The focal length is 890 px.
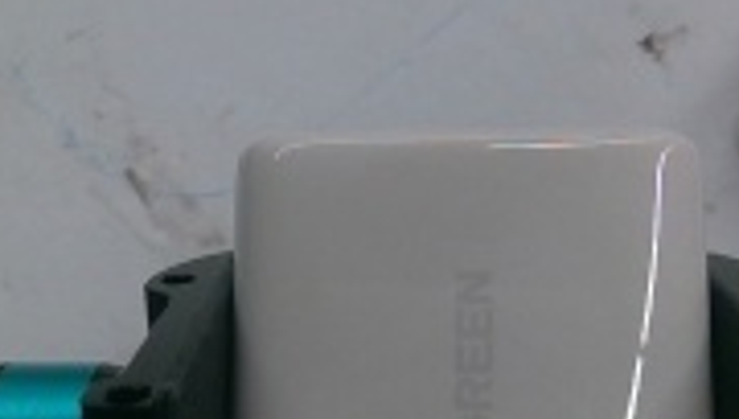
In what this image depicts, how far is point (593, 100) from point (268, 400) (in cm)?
14.5

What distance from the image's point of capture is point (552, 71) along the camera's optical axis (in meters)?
0.219

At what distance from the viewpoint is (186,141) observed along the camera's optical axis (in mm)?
213

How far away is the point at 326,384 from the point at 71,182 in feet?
0.442

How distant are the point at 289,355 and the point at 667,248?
0.041m

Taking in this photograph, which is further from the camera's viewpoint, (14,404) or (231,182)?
(231,182)

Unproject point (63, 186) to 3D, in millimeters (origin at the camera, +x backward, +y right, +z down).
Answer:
(-209, -71, -5)

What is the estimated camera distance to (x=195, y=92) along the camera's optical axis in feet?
0.718

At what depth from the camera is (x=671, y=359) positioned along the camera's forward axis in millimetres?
90

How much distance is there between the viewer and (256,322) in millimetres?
96

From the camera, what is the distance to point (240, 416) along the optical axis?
0.095 m

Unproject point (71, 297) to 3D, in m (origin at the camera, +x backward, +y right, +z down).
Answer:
(-0.198, -0.066, 0.020)

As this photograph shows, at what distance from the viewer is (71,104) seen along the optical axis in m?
0.218

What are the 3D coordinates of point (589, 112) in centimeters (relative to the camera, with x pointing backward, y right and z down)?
(-21.4, 5.2, -2.2)

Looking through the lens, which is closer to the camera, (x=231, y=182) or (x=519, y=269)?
(x=519, y=269)

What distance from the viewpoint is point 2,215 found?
0.207 m

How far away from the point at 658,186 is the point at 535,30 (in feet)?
0.447

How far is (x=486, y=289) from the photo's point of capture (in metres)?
0.094

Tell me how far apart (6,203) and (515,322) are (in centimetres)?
15.2
